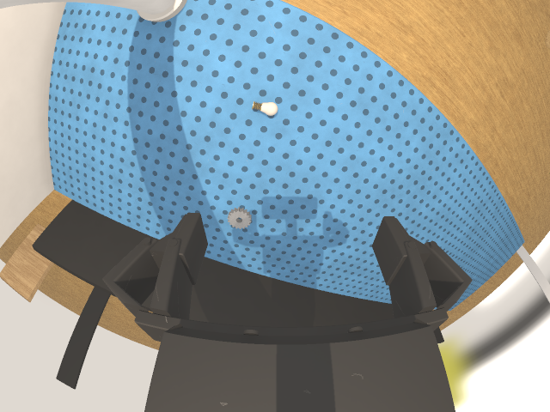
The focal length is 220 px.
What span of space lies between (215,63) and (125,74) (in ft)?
0.570

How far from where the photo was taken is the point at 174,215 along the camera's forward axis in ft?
1.548

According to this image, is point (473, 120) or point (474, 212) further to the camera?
point (473, 120)

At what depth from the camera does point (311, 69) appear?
304 millimetres

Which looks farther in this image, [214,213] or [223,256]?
[223,256]

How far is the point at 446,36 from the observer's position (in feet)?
2.095

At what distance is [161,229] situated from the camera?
0.498 m

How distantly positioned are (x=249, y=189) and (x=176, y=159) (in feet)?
0.509

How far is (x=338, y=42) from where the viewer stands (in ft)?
0.901

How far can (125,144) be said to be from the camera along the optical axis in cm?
36.8

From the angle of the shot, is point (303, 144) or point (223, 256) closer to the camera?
point (303, 144)

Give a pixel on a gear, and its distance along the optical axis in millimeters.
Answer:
(237, 215), 456 millimeters

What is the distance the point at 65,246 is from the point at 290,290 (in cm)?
74.3

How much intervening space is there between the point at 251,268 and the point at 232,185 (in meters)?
0.254

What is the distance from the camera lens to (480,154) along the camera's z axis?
1.003 meters

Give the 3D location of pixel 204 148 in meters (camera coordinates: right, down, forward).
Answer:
(-0.127, -0.105, 0.382)

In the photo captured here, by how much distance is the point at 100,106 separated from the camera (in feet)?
1.031

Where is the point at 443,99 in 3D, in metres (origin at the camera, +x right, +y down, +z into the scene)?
(0.876, -0.558, 0.840)

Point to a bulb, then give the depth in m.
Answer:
(266,107), 0.324 m
